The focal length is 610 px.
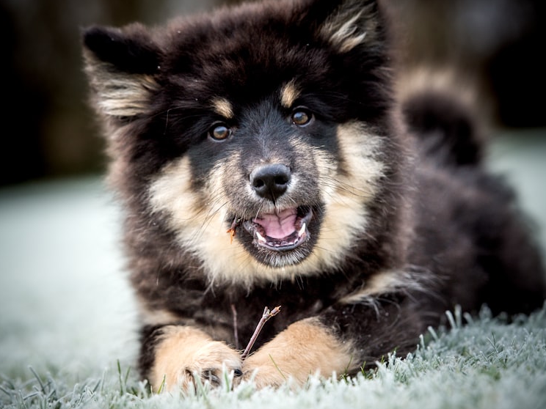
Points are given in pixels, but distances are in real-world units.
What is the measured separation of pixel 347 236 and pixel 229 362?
84 centimetres

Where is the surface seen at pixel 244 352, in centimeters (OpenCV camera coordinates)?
(-12, 60, 246)

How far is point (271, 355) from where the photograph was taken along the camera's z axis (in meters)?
2.30

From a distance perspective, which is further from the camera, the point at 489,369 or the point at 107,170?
the point at 107,170

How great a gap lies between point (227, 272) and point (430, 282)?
105cm

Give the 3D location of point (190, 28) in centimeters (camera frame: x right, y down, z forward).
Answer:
(-40, -84, 292)

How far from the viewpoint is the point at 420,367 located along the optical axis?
220 centimetres

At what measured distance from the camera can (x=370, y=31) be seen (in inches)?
114

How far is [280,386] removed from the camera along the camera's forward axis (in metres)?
2.12

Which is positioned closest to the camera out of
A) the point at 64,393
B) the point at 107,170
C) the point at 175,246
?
the point at 64,393

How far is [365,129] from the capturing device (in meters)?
2.85

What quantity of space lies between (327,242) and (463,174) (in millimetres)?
1838

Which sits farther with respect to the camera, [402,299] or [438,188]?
[438,188]

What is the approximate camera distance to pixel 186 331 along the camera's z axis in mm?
2641

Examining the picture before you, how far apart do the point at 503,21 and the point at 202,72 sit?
2058 cm

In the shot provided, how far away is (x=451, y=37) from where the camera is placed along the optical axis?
2041 cm

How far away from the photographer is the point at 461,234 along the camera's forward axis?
348cm

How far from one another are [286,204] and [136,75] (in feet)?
3.13

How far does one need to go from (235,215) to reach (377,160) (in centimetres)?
71

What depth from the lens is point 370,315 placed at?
8.57ft

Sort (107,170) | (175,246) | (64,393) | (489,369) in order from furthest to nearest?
(107,170), (175,246), (64,393), (489,369)

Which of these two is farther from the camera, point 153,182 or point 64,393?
point 153,182

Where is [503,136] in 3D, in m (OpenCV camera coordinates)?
(6.44, -1.89, 17.06)
